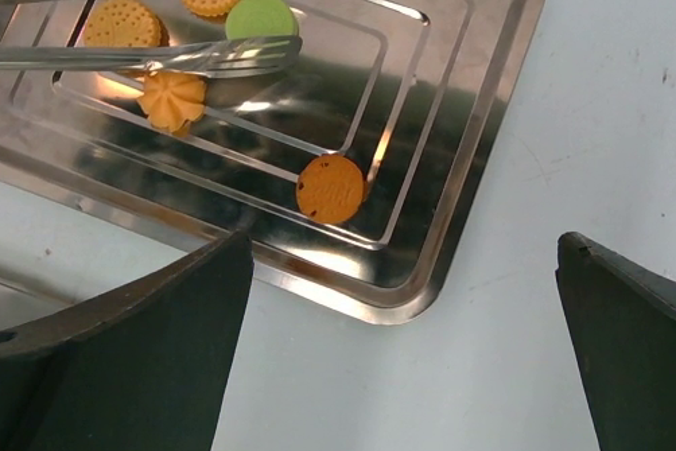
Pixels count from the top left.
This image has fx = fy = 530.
Moving the round orange cookie near (209, 6) away from the photo's centre by pushing: which side is the pusher on, left or right?
Answer: Right
Camera's-eye view: which sideways move, right or left, would carry the gripper clear of the round orange cookie near (209, 6)?
Answer: Right
